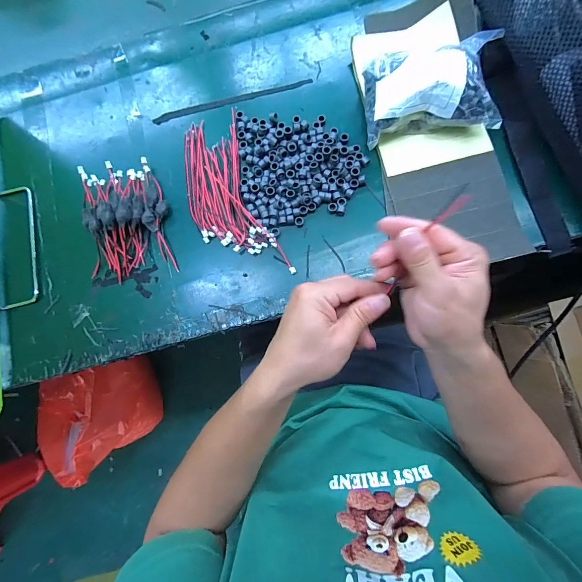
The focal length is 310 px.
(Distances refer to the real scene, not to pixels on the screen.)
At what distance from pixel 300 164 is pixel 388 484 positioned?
342 millimetres

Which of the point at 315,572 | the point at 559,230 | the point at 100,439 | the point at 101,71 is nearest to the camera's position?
the point at 315,572

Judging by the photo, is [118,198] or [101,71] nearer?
[118,198]

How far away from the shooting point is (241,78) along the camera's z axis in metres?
0.386

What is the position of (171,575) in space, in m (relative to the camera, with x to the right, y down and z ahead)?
(-0.092, 0.219, 0.241)

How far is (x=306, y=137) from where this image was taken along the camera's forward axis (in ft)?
1.186

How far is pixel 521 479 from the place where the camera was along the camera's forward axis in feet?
1.022

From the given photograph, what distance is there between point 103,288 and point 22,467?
100.4cm

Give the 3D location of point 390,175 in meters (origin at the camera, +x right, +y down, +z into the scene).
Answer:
(0.113, -0.131, 0.355)

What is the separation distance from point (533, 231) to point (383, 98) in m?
0.213

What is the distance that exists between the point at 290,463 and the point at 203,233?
271 millimetres

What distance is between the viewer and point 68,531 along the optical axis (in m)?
0.994

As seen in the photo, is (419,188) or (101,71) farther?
(101,71)

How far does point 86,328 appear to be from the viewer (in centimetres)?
35.9

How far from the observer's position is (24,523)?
38.77 inches

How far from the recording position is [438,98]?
12.47 inches

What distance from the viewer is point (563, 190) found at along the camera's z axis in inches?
13.06

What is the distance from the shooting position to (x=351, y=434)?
353mm

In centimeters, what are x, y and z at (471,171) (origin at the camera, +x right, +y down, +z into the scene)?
(20.0, -13.2, 34.5)

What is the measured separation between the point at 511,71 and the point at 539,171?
110 millimetres

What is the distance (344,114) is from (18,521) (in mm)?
1452

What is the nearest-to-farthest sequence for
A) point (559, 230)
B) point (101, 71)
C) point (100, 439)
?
1. point (559, 230)
2. point (101, 71)
3. point (100, 439)

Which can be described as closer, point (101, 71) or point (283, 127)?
point (283, 127)
